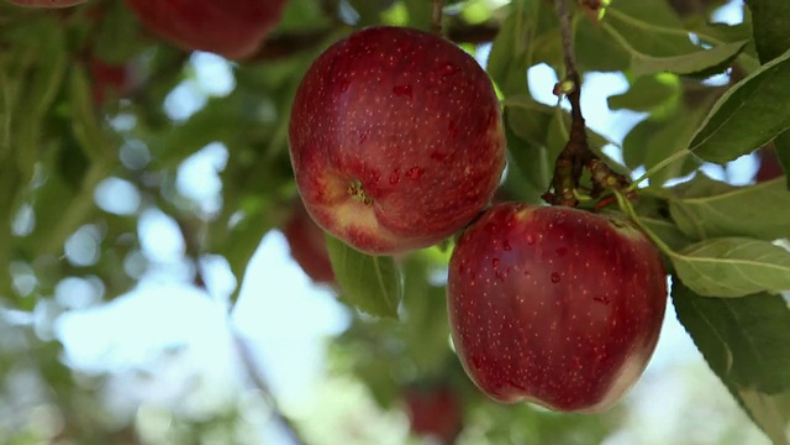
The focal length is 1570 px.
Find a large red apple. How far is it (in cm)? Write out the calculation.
Location: (395, 139)
Edges: (390, 252), (400, 27)
Size in the image = sqrt((400 - 390)**2 + (252 - 27)**2) = 225 px
Actual size ~ 7.7 cm
Distance from the camera = focal length * actual size / size in the image = 1570 * 7.7 / 225 = 53.7 cm
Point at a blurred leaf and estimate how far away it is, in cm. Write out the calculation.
Location: (690, 61)
Edges: (632, 68), (742, 50)
Size in the image = sqrt((742 - 632)**2 + (68 - 50)**2) = 111 px
Actual size ~ 4.0 cm
Distance from the camera = focal length * actual size / size in the image = 1570 * 4.0 / 111 = 56.6 cm
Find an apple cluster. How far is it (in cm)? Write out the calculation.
Location: (441, 183)
Edges: (319, 57), (630, 383)
Size in the image = sqrt((630 - 319)**2 + (383 - 57)**2) = 451 px
Actual size ~ 15.5 cm
Distance from the camera = focal length * actual size / size in the image = 1570 * 15.5 / 451 = 54.0 cm
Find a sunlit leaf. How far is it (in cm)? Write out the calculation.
Location: (365, 278)
Edges: (326, 240), (396, 309)
Size in the image = sqrt((396 - 326)**2 + (309 - 240)**2) = 98 px
Actual size ~ 3.9 cm
Distance from the camera = focal length * actual size / size in the image = 1570 * 3.9 / 98 = 62.5 cm
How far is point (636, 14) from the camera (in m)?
0.65
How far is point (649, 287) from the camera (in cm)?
54.8
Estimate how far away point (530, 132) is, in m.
0.62
